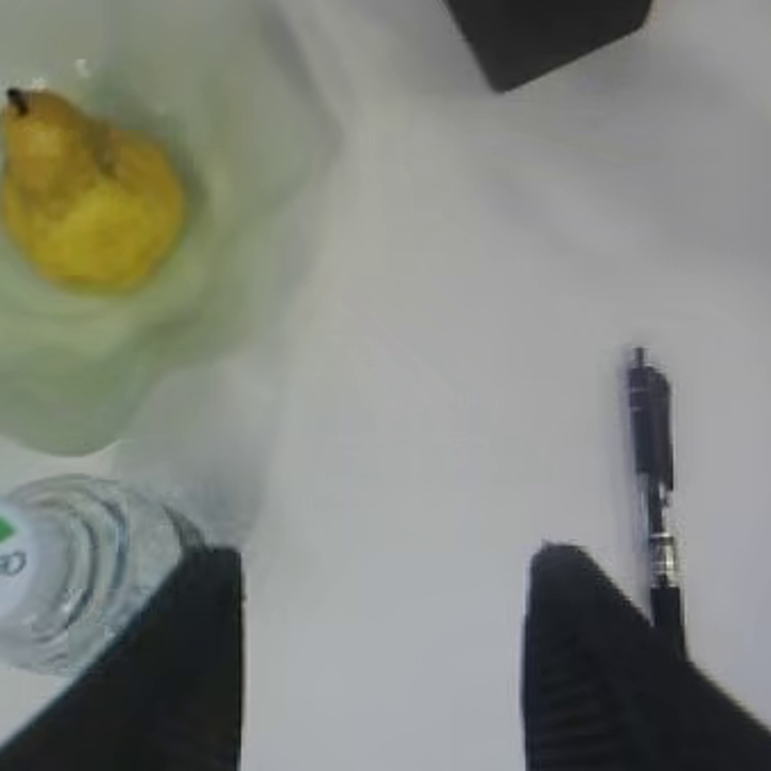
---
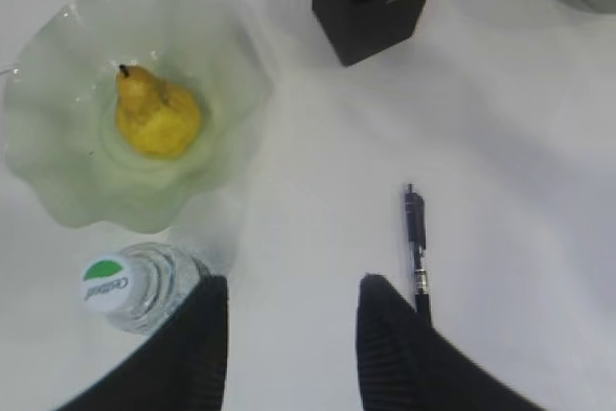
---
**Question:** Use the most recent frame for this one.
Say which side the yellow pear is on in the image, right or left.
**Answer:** Left.

